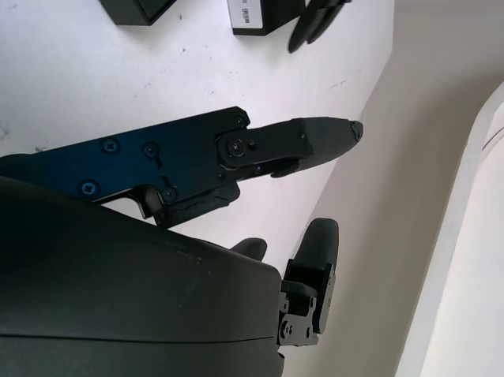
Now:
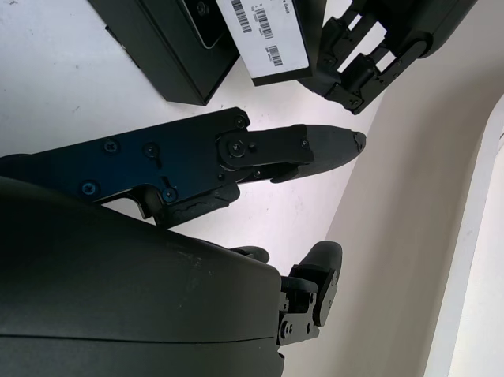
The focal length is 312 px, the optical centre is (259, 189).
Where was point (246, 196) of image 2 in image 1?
hidden
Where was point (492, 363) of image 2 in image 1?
[468, 363]
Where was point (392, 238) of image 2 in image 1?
[374, 235]
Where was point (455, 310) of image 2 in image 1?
[431, 305]
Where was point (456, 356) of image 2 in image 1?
[432, 354]
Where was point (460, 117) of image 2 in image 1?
[448, 119]
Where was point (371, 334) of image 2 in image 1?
[348, 331]
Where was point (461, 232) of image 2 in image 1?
[442, 228]
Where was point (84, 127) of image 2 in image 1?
[22, 29]
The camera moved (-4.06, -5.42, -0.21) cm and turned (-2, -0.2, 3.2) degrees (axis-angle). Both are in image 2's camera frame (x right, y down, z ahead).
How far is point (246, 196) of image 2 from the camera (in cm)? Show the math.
In image 1: hidden, so can't triangulate
Estimated depth ~ 36.2 cm
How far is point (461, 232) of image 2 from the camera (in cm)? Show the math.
In image 1: (442, 228)
Lens distortion: small
Without the rotation = (442, 228) rotated by (2, 0.2, -3.2) degrees = (444, 207)
Parallax in y = 207 - 232 = -25 px
Pixels from centre = 207 - 189 = 18 px
Depth = (focal length * move down - pixels from centre * move ahead) / parallax = (312 * (-5.42) - 18 * (-0.21)) / (-25) = (-1691.04 - (-3.78)) / (-25) = -1687.26 / (-25) = 67.5 cm
